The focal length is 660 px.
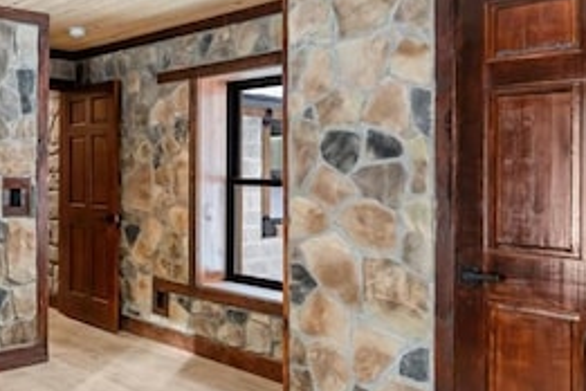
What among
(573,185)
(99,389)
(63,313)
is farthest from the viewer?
(63,313)

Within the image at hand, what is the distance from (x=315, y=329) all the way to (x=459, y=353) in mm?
690

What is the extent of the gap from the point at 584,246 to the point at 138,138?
3.68 m

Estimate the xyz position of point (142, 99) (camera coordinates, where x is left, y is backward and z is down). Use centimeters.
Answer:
(128, -538, -81)

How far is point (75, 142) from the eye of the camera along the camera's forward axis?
230 inches

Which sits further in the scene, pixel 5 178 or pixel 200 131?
pixel 200 131

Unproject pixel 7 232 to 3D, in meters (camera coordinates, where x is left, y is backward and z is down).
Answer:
(1.99, -4.27, 0.27)

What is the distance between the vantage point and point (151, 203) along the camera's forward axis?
210 inches

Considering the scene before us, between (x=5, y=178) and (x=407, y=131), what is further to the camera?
(x=5, y=178)

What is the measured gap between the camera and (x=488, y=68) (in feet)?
9.27

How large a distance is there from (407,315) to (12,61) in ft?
10.0

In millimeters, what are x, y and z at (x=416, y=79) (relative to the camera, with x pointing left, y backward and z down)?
(-494, -2997, -501)

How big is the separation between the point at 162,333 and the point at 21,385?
4.71 ft

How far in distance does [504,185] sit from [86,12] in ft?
10.0

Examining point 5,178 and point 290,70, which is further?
point 5,178

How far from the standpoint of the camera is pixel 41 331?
14.7ft

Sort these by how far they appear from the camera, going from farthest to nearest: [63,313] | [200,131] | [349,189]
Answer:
[63,313], [200,131], [349,189]

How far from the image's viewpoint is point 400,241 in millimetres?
3062

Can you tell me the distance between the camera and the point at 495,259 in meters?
2.85

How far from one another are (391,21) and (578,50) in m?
0.75

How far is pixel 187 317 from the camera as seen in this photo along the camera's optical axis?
16.8 feet

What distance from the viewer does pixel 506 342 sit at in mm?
2834

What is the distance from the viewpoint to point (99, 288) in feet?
18.6
